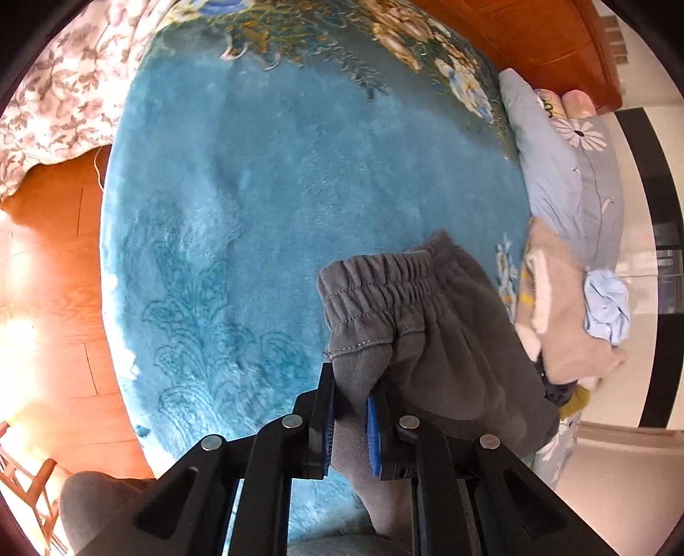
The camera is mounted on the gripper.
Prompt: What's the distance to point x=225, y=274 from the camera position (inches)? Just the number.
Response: 7.5

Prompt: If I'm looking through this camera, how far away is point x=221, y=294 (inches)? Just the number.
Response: 7.5

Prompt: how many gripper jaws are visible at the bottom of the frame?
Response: There are two black gripper jaws.

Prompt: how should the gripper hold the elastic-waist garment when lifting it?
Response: Pinch the waistband firmly, lift slowly

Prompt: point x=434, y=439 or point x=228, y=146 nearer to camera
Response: point x=434, y=439

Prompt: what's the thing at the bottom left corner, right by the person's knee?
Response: It looks like part of a brown wooden or rattan chair or rack.

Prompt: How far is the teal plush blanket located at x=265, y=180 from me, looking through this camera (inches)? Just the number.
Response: 8.1

